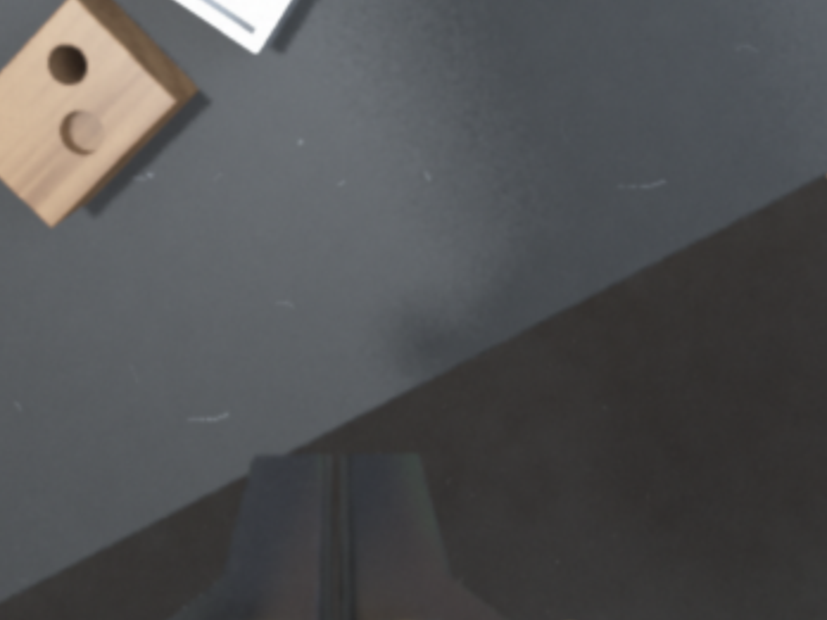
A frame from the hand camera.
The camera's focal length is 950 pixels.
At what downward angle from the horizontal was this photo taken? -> 71°.
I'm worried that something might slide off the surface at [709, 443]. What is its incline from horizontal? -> 90°.
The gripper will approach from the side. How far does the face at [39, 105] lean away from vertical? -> 90°.
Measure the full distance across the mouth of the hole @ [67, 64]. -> 1.4cm.
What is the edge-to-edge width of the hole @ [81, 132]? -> 1.6cm.
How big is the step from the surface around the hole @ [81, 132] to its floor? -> 0.9cm.
